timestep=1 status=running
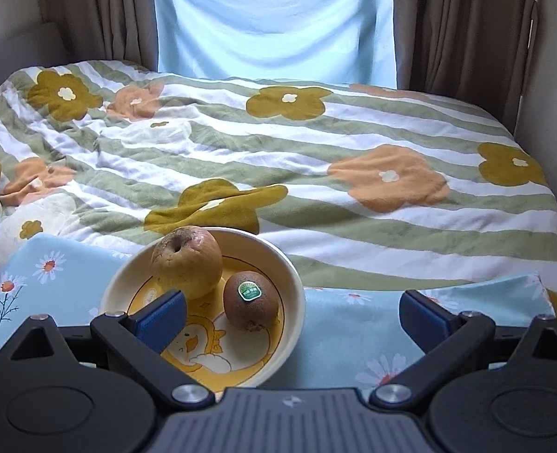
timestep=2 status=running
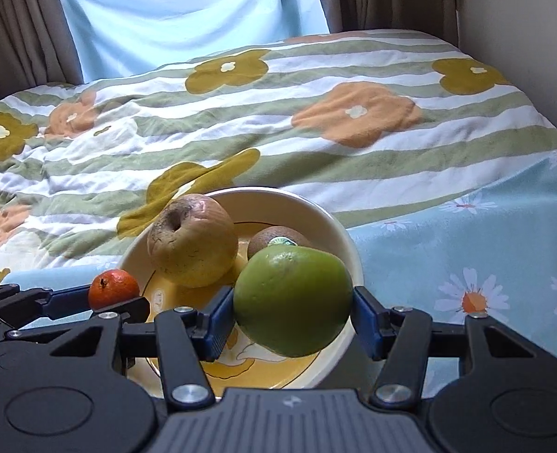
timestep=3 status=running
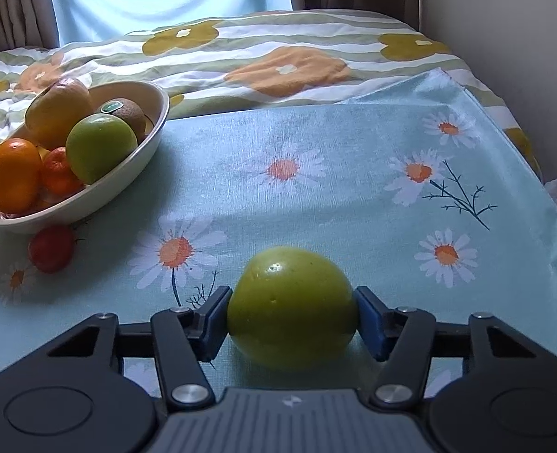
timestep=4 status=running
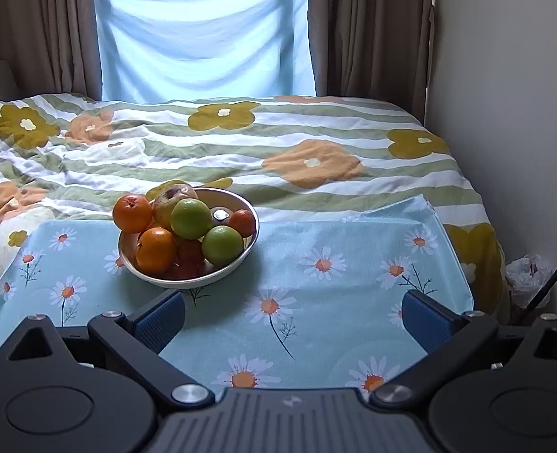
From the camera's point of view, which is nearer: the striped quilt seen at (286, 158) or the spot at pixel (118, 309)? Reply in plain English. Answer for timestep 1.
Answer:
Closer: the spot at pixel (118, 309)
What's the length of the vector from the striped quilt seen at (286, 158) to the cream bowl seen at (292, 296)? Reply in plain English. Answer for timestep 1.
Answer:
0.597 meters
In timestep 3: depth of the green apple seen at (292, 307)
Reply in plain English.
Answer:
Around 0.114 meters.
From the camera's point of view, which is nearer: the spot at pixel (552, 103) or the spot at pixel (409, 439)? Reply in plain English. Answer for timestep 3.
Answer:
Should be the spot at pixel (409, 439).
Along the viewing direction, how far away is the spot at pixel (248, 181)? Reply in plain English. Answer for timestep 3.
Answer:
It's 0.245 meters away.
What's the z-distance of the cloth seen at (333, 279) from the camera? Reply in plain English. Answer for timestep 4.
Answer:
Its depth is about 0.443 meters.
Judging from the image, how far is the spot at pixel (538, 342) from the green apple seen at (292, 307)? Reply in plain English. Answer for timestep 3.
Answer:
I'd say 0.144 meters.
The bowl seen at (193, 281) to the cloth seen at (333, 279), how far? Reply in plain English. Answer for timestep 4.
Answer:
Somewhere around 0.176 meters.
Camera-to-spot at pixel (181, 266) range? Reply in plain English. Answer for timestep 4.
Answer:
It's roughly 0.426 meters from the lens.
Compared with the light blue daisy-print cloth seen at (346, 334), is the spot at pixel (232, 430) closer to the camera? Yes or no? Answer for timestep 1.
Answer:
Yes.
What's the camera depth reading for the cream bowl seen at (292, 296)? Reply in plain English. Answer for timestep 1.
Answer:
Its depth is about 0.321 meters.
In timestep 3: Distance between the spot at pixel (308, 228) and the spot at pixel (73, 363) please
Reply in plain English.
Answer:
Best guess: 0.165 meters.
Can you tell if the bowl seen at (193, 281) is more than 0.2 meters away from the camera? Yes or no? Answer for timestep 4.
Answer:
Yes.
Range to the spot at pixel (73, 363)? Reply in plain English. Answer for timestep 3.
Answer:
Looks like 0.062 meters.
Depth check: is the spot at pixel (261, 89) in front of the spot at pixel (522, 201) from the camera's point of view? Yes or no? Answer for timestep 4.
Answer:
No.
